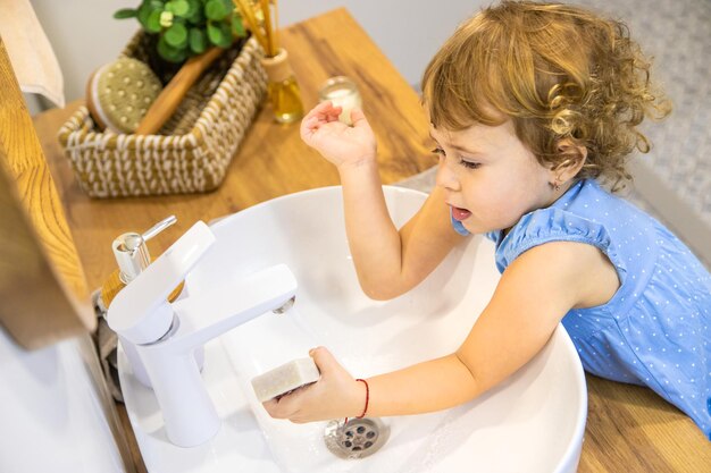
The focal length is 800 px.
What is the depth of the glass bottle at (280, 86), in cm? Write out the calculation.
Edges: (275, 55), (291, 123)
Actual size ≈ 11.9 cm
Size in pixels = sqrt((291 - 275)^2 + (123 - 55)^2) = 70 px
Distance from the camera = focal length * actual size / size in pixels = 800 * 11.9 / 70 = 136.0 cm
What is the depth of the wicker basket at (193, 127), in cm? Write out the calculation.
Edges: (63, 122), (252, 122)
Actual size ≈ 29.2 cm
Size in pixels = 252 - 63 = 189 px
Distance from the camera = focal length * actual size / size in pixels = 800 * 29.2 / 189 = 123.6 cm
